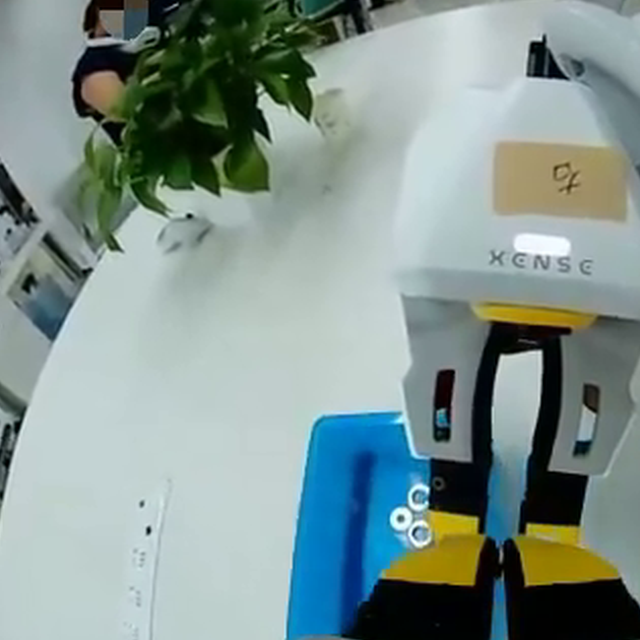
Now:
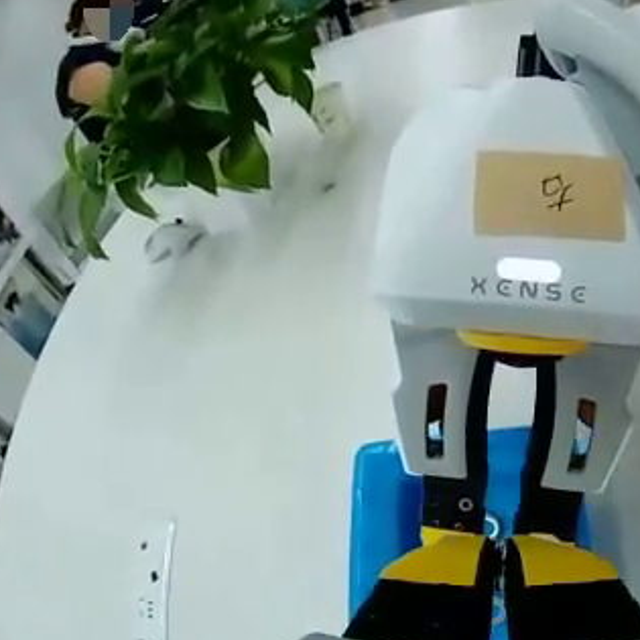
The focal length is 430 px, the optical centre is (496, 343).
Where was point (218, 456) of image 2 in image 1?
[212, 427]
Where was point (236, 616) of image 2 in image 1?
[215, 565]
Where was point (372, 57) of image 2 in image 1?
[384, 58]
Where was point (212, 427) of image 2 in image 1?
[209, 402]
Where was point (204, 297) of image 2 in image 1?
[210, 287]
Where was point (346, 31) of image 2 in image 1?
[360, 29]
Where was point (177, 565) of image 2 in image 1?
[170, 520]
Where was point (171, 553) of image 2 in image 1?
[165, 509]
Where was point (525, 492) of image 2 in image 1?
moved
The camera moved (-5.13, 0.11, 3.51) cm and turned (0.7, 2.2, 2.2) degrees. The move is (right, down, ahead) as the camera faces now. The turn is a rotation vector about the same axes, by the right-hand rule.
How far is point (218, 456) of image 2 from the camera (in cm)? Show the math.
Same point in image 1: (212, 427)
Lens distortion: too large to triangulate
Estimated depth ≈ 29.9 cm
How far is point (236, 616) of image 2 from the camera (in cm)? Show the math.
Same point in image 1: (215, 565)
Lens distortion: too large to triangulate
Estimated depth ≈ 21.9 cm
